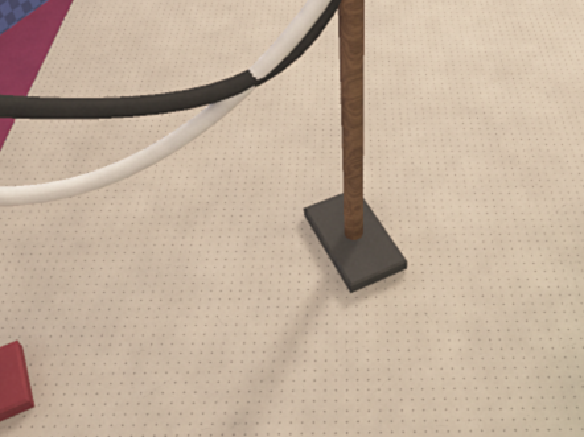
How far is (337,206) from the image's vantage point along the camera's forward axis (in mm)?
610

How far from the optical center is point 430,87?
73.0cm

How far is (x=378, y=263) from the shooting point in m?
0.565

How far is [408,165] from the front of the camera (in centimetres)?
65.6

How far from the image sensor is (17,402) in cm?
51.6

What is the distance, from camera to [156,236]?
2.048 feet
